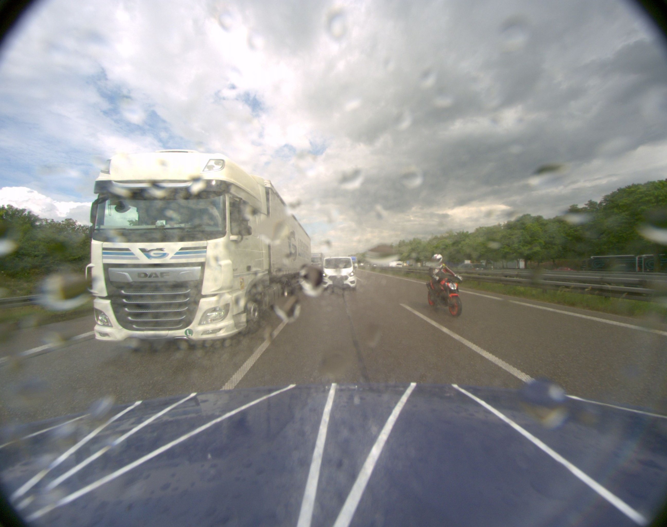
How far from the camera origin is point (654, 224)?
26338 millimetres

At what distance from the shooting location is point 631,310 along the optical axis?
19.3 ft

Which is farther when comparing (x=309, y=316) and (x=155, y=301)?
(x=309, y=316)

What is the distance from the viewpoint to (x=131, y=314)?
12.8ft

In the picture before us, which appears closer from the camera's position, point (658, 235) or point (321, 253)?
point (658, 235)

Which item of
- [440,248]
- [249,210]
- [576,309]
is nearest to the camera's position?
[249,210]

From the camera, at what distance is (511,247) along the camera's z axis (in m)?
46.9

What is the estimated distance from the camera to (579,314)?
6.78 m

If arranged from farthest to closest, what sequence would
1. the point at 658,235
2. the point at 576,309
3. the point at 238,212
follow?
the point at 658,235 → the point at 576,309 → the point at 238,212

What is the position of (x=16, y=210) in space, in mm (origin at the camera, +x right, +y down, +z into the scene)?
(-19823, -3424, 14569)

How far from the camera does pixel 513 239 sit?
155ft

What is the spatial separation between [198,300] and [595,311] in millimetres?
9887

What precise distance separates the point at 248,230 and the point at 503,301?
930 cm

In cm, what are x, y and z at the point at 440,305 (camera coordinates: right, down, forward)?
(313, 115, 694)

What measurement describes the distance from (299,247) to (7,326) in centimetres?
1026

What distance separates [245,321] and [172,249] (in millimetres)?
1865

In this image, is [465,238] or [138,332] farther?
[465,238]

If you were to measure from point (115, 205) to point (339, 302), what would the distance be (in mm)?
7581

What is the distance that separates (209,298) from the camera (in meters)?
3.99

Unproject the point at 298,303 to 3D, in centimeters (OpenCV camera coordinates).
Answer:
(-156, 161, 1008)

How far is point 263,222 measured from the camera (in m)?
6.26

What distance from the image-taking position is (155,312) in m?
3.94

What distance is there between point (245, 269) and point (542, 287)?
10228mm
